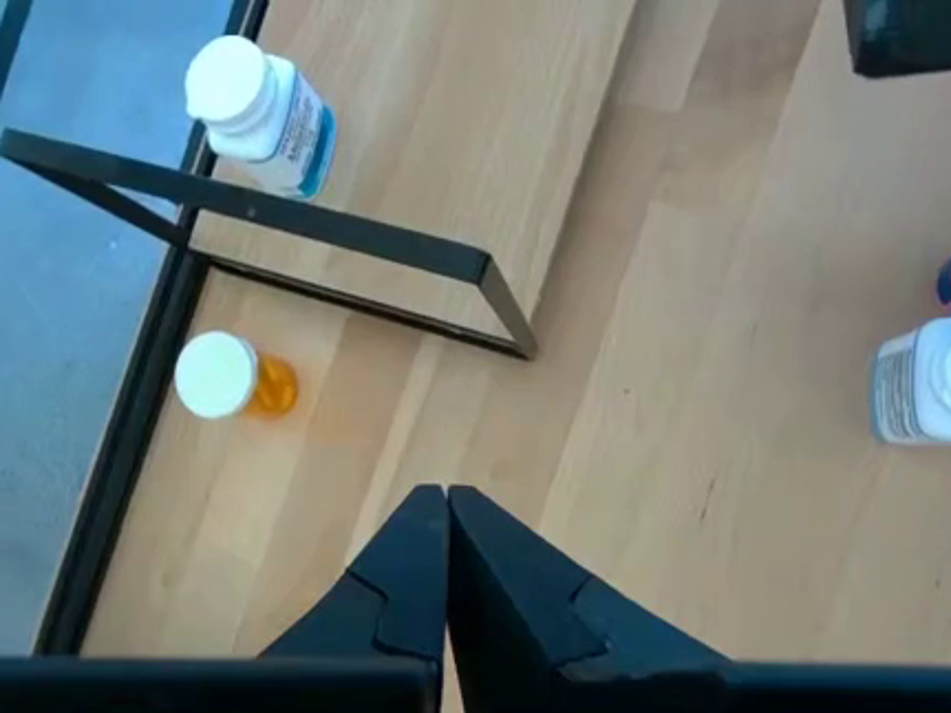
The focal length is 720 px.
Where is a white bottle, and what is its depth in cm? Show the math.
Pixel: (261, 109)
Edge pixels: (231, 157), (297, 69)
Size in pixels = √((297 - 231)² + (157 - 69)²) = 110 px
Real size ≈ 5.0 cm
Distance from the camera = focal length × real size / size in pixels = 720 × 5.0 / 110 = 32.7 cm
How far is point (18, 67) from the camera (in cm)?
155.0
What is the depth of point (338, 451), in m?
0.414
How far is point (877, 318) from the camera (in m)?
0.340
